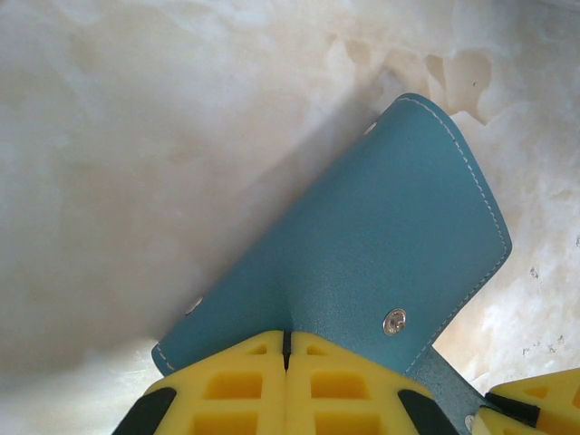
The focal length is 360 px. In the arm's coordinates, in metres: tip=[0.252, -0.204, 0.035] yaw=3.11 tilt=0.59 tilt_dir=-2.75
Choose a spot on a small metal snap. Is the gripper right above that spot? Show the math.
Small metal snap: pixel (395, 321)
Spot straight below the gripper: (248, 314)
Error right in the picture ≈ 0.036 m
Error up in the picture ≈ 0.000 m
Picture right, in the arm's axes = (cos(yaw), sin(yaw)) = (cos(3.11), sin(3.11)) = (-1.000, 0.032)
Picture up, in the arm's axes = (-sin(yaw), cos(yaw)) = (-0.032, -1.000)
Move = error right × picture right + error up × picture up = 0.036 × (-1.000, 0.032) + 0.000 × (-0.032, -1.000) = (-0.036, 0.001) m
Target = tip + move = (0.252, -0.204) + (-0.036, 0.001) = (0.216, -0.203) m
Distance to move = √((-0.036)² + 0.001²) = 0.036 m
Lined up (within 0.02 m)? 0.036 ≥ 0.02, so no
